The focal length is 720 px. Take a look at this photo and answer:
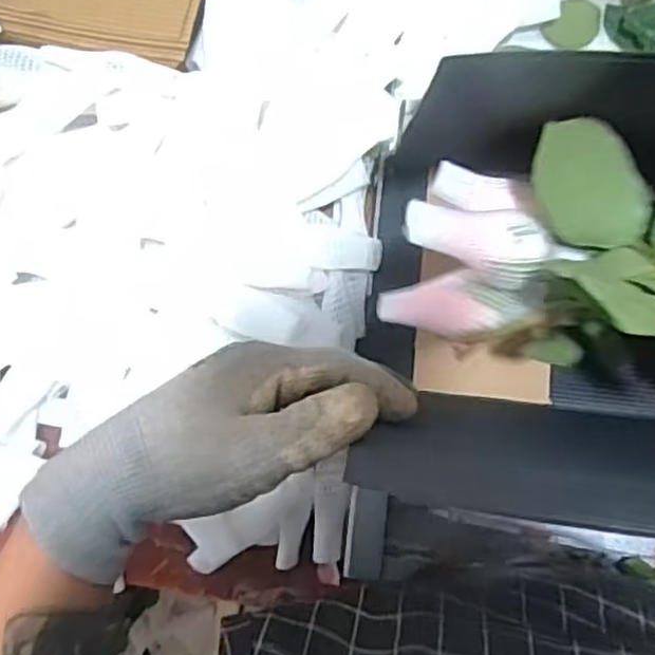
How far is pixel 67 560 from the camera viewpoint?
10.86 inches

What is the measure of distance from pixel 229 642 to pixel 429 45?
0.345 metres

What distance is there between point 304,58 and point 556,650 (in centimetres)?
33.2

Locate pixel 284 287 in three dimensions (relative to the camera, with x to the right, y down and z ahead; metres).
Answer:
(-0.026, -0.025, 0.435)

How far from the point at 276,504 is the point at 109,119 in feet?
0.833

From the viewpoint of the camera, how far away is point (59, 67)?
1.345 feet

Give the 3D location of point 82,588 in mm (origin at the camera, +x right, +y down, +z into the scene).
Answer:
(-94, 99, 288)

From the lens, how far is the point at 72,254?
0.437 metres

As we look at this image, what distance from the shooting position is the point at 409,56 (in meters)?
0.433

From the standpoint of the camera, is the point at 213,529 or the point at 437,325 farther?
the point at 213,529

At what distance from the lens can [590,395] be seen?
17.41 inches

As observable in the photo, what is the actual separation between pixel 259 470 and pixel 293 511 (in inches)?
7.74

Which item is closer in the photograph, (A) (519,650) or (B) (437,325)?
(A) (519,650)

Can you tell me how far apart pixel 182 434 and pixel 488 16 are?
1.064ft

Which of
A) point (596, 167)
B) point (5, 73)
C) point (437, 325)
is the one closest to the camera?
point (596, 167)

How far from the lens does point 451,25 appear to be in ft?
1.431

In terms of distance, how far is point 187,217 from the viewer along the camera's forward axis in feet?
1.392

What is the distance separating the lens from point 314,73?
430 millimetres

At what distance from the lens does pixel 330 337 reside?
0.430 meters

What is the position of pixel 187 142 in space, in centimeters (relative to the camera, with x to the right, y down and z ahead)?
(-8.4, -11.1, 41.7)

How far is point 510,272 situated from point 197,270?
8.10 inches

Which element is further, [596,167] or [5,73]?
[5,73]

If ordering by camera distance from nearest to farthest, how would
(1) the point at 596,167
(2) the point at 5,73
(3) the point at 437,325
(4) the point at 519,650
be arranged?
(4) the point at 519,650 → (1) the point at 596,167 → (3) the point at 437,325 → (2) the point at 5,73
